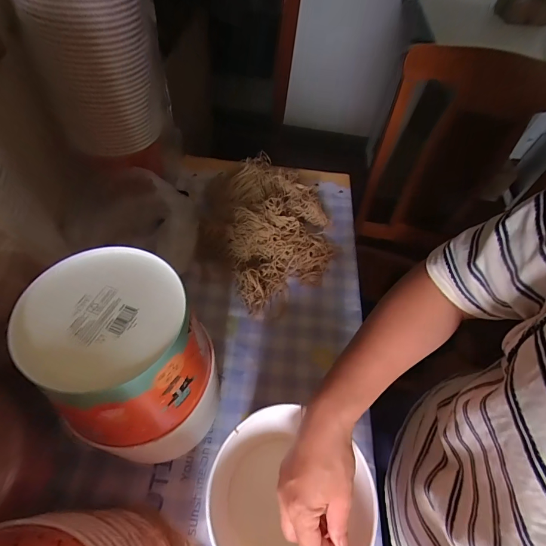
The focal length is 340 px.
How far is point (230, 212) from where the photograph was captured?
0.62 m

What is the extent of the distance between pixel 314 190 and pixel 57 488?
2.135 ft

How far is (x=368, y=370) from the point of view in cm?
32.9

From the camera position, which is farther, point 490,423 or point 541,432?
point 490,423

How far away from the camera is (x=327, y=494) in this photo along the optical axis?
11.67 inches

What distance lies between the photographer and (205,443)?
46.5 centimetres

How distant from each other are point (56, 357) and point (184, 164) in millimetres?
581

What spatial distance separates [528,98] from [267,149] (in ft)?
5.74

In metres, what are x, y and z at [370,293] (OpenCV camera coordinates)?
(0.355, 0.073, 1.232)

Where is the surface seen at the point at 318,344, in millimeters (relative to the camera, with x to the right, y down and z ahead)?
(76, 121, 565)

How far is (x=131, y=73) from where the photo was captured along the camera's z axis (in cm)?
49.0

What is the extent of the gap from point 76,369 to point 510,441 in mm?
312

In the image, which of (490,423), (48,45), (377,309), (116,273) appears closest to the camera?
(490,423)

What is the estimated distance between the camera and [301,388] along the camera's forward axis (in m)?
0.52

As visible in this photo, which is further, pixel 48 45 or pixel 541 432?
pixel 48 45

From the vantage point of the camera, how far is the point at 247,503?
42.0cm

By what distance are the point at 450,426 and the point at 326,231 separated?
42.4 centimetres

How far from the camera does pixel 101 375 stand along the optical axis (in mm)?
246

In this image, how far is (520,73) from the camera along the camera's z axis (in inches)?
31.42

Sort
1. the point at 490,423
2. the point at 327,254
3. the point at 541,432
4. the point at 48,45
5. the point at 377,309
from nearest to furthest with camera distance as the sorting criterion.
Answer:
1. the point at 541,432
2. the point at 490,423
3. the point at 377,309
4. the point at 48,45
5. the point at 327,254

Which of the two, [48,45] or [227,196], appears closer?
[48,45]

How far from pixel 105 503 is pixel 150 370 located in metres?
0.28

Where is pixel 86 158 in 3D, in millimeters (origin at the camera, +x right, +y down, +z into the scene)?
(-330, -203, 596)
